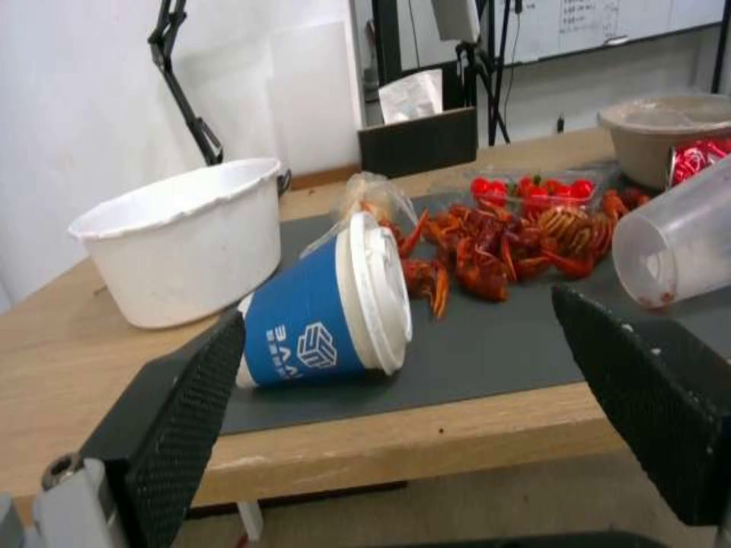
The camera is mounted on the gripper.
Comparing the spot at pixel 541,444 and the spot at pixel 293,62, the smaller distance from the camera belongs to the spot at pixel 541,444.
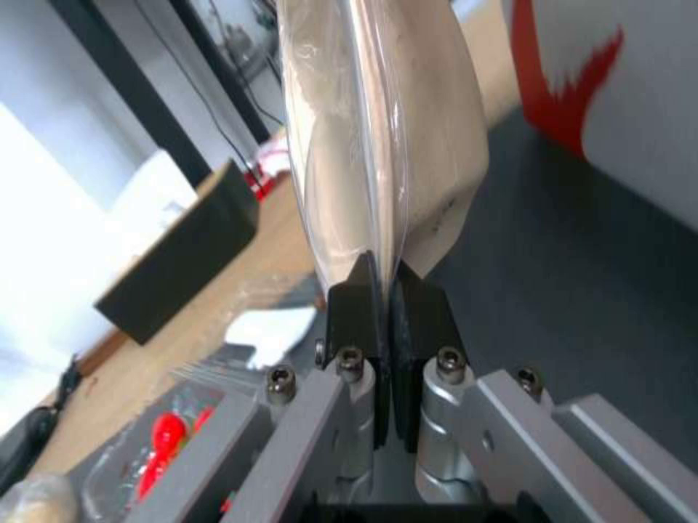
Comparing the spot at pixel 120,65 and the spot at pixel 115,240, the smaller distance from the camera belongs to the spot at pixel 115,240.
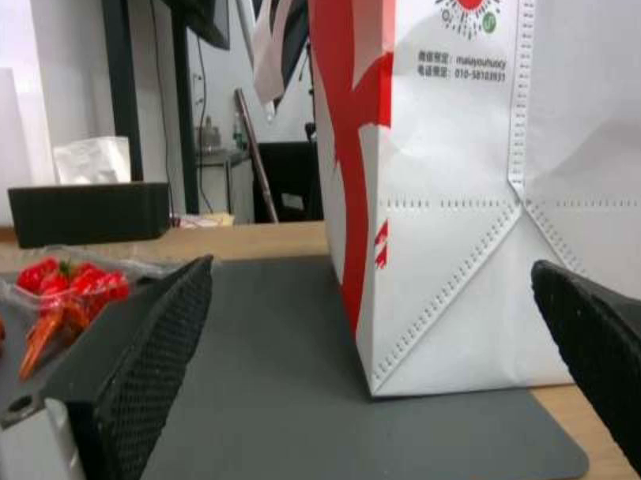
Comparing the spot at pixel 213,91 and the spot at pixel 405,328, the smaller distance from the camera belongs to the spot at pixel 405,328.
